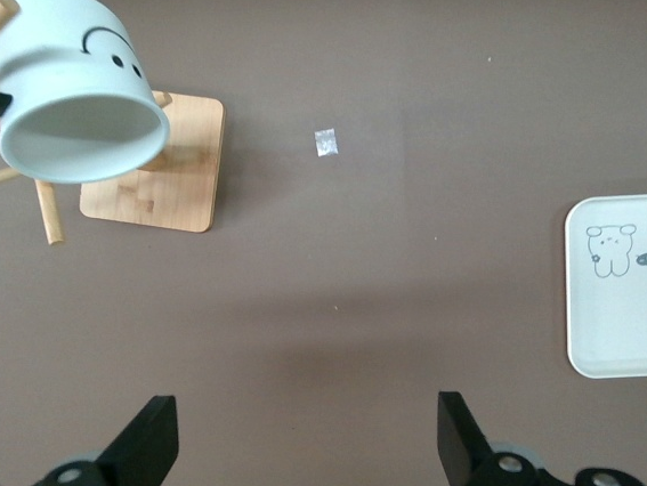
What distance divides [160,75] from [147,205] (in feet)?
0.517

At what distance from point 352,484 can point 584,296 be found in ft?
1.219

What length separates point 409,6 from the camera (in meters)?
0.510

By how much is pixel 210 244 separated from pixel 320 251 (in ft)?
0.441

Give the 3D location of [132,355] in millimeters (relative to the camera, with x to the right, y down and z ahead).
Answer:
(-239, 141, 562)

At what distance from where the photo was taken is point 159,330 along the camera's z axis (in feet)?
1.829

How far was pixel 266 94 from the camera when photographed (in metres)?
0.528

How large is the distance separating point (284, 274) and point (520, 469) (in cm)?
45.2

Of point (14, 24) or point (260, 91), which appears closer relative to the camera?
point (14, 24)

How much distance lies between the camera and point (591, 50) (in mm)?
502

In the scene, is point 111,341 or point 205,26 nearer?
point 205,26

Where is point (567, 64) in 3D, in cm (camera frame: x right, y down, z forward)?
(28.8, -21.1, 50.5)

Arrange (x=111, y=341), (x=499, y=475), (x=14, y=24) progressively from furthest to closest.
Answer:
(x=111, y=341), (x=14, y=24), (x=499, y=475)

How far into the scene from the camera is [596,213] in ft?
1.686

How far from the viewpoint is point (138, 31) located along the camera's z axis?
530mm

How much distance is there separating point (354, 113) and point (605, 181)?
12.25 inches

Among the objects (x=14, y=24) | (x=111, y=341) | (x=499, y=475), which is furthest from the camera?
(x=111, y=341)

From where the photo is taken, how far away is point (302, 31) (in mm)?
520

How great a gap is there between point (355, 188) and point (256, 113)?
0.491 feet

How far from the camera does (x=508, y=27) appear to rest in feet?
1.659

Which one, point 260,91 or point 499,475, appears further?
point 260,91

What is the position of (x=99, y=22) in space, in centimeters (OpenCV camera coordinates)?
(-13.8, -13.6, 27.2)

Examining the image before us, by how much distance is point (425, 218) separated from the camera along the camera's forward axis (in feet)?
1.734
